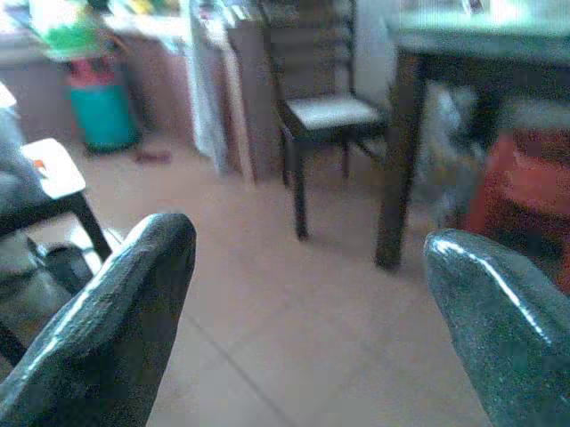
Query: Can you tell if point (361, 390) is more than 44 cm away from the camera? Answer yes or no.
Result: Yes.
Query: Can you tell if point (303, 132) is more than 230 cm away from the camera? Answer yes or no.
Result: No.
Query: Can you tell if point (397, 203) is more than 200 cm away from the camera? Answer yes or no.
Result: No.
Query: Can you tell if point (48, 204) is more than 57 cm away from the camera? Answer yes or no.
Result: Yes.
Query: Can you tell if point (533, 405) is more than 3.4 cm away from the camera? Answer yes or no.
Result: Yes.
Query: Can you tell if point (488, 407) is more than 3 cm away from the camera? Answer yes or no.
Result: Yes.
